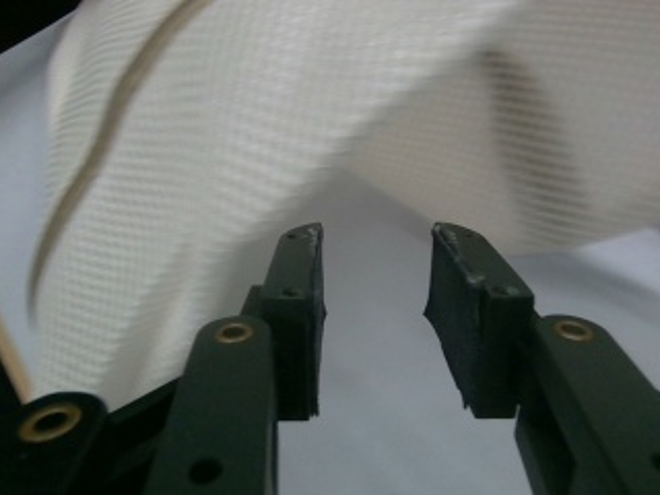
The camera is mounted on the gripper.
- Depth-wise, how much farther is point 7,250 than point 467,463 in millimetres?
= 154
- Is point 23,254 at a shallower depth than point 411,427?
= no
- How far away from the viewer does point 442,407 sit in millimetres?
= 177
